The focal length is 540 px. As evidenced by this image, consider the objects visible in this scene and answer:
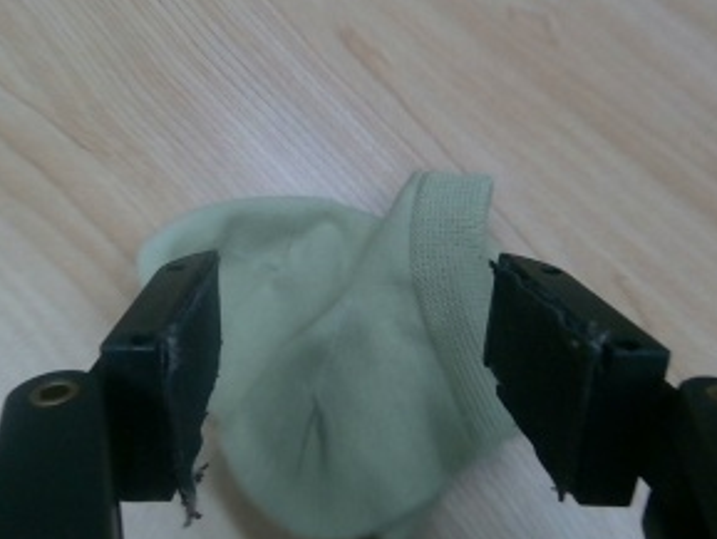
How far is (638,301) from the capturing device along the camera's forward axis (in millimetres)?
163

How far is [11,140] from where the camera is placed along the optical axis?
0.492 feet

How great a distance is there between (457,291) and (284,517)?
0.211 feet

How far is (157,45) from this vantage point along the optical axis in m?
0.17

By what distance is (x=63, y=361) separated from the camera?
13.0 centimetres

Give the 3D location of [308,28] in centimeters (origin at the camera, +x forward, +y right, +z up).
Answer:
(18.3, -1.7, 8.2)

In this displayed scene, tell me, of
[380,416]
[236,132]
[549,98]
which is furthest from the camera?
[549,98]

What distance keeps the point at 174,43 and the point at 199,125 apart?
34mm

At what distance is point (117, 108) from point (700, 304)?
18.3 centimetres

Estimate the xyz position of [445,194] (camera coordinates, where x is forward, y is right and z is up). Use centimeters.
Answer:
(14.0, 2.2, 1.9)

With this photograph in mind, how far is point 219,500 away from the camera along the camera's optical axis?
4.94 inches

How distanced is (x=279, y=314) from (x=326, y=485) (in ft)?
0.14

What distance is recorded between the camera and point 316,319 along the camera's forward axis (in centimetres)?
13.6

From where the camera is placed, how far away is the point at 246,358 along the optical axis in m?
0.14

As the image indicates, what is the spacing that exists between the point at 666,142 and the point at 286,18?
0.436 feet

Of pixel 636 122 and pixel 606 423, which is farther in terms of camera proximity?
pixel 636 122

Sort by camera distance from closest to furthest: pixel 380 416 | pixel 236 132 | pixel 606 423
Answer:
1. pixel 606 423
2. pixel 380 416
3. pixel 236 132

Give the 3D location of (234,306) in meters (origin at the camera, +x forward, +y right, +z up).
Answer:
(0.141, -0.033, -0.010)

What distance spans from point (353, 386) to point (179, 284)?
5.8cm

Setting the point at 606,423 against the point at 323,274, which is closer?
the point at 606,423

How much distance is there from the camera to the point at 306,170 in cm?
16.2

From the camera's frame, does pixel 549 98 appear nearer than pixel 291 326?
No

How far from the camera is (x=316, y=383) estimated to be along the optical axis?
0.418 ft
